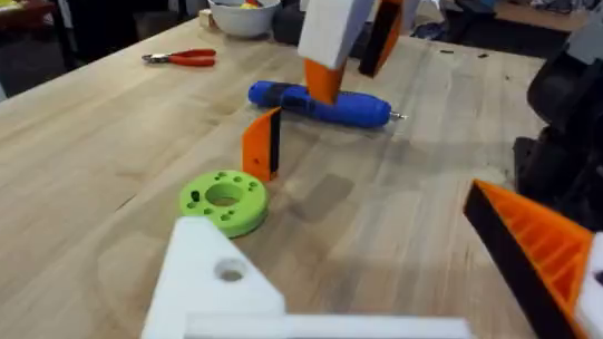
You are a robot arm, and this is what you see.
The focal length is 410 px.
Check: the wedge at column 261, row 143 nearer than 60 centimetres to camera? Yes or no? yes
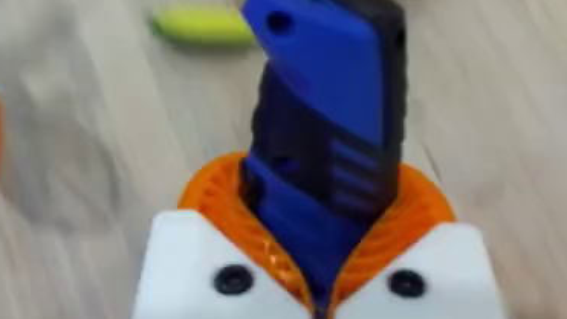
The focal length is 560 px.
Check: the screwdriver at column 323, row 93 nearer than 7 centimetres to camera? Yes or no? no
